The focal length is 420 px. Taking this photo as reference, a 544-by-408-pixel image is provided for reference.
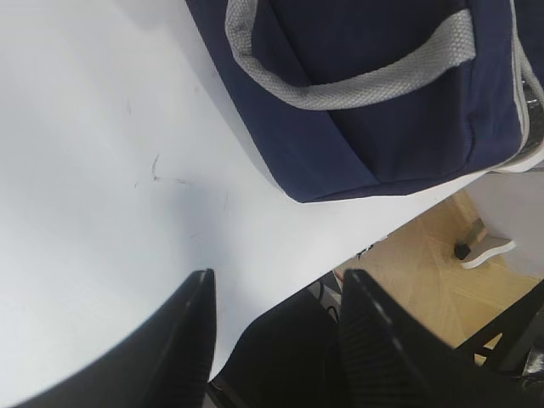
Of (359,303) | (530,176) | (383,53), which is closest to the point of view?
(359,303)

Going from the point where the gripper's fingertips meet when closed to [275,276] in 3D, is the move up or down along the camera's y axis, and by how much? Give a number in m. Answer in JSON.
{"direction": "down", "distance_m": 0.047}

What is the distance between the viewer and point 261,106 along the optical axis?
30.6 cm

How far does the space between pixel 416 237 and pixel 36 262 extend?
1232 mm

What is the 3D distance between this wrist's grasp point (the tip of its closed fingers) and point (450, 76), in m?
0.14

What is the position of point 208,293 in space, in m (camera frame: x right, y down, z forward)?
(-0.016, 0.026, 0.105)

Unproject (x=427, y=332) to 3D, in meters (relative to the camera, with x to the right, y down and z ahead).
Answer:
(0.031, 0.029, 0.085)

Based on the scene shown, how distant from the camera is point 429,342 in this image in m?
0.08

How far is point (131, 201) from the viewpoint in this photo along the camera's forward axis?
0.33 metres

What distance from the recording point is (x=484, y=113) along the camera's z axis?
0.654 ft

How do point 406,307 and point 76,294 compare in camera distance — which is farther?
point 406,307

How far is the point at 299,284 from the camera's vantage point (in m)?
0.39

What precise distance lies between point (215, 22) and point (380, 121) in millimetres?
157

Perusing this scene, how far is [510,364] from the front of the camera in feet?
1.77

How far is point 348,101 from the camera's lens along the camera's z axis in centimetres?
22.3

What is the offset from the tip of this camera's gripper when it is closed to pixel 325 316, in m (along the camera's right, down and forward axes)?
(0.105, 0.228, 0.735)

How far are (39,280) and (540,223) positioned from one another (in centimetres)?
124.2

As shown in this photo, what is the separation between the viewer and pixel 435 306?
1398mm

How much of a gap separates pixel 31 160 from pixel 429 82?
27.3 centimetres

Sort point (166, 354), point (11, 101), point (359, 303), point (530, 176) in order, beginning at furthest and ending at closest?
point (530, 176)
point (11, 101)
point (359, 303)
point (166, 354)

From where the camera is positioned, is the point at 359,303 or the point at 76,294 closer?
the point at 359,303

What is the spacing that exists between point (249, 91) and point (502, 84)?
0.17 m

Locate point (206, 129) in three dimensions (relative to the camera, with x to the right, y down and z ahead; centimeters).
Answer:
(-5.5, -5.1, 35.3)

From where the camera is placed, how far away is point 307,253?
38.9 cm

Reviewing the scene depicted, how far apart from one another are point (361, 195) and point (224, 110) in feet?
0.47

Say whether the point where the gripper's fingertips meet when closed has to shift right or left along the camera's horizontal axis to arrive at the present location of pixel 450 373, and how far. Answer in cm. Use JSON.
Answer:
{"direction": "right", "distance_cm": 2.7}

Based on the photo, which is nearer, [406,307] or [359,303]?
[359,303]
